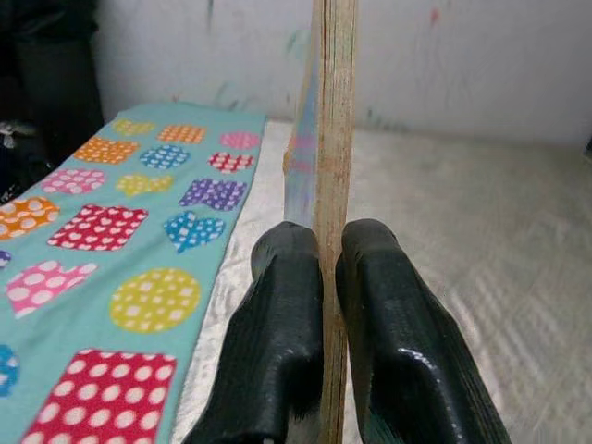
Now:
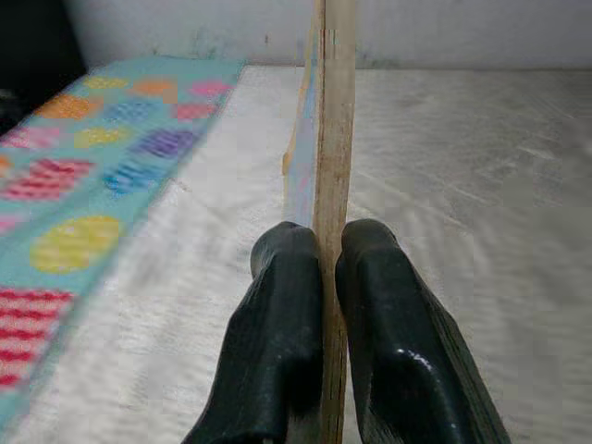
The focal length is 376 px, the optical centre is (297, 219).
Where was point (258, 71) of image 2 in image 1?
[281, 127]
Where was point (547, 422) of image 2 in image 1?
out of view
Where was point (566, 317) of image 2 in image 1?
out of view
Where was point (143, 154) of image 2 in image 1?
[197, 205]
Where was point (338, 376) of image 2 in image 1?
on the gripper
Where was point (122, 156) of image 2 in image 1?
[176, 206]
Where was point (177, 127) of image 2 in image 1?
[221, 178]
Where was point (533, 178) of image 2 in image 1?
[563, 246]
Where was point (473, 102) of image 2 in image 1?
[485, 171]
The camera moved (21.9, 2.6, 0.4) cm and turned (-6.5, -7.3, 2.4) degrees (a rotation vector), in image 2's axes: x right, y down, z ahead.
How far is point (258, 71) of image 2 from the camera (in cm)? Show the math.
Match in image 1: (281, 127)
Lens distortion: small
Corrected for the turn = (281, 127) rotated by (6.5, 7.3, -2.4) degrees = (324, 80)
Shift in x = 324 - 258 = 66 px
Pixels from centre = 324 - 297 = 27 px
Depth = (focal length * move right - pixels from centre * move ahead) / shift = (376 * 21.9 - 27 * 0.4) / 66 = (8234.4 - 10.8) / 66 = 8223.6 / 66 = 124.6 cm
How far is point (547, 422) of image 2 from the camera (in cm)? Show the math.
Match in image 1: out of view, so can't triangulate
Depth by eye: about 38.3 cm
